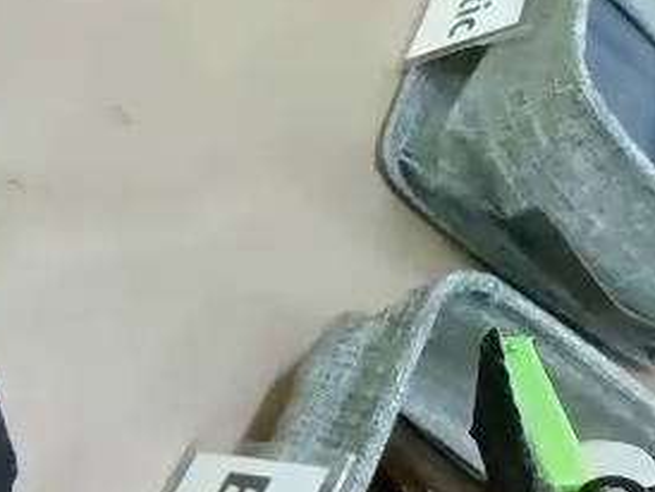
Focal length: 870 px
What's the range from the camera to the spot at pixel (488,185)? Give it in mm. 399 millimetres
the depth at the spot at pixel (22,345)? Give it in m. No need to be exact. 0.32 metres
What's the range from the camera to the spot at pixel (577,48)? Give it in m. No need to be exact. 0.35 metres
